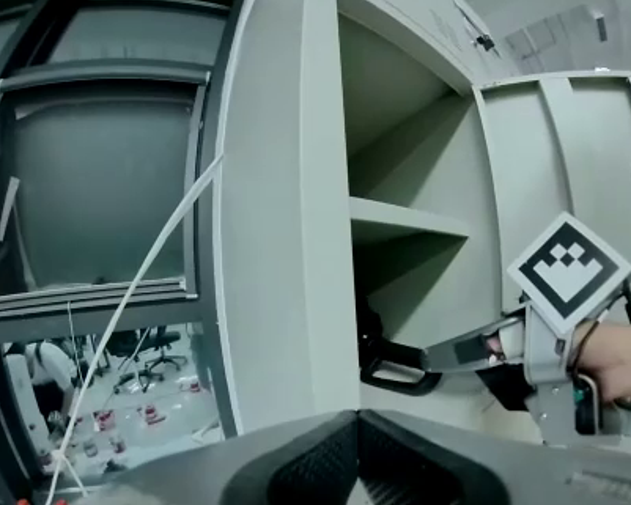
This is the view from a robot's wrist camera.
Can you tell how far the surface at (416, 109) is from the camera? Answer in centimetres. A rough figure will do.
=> 38 cm
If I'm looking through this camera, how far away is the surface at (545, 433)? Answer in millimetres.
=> 91 mm
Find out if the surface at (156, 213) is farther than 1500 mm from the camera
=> no
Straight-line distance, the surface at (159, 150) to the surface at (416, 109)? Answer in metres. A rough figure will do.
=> 0.78 m
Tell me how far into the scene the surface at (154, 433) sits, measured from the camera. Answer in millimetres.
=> 848 mm
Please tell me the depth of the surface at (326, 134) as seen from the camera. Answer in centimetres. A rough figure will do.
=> 13 cm
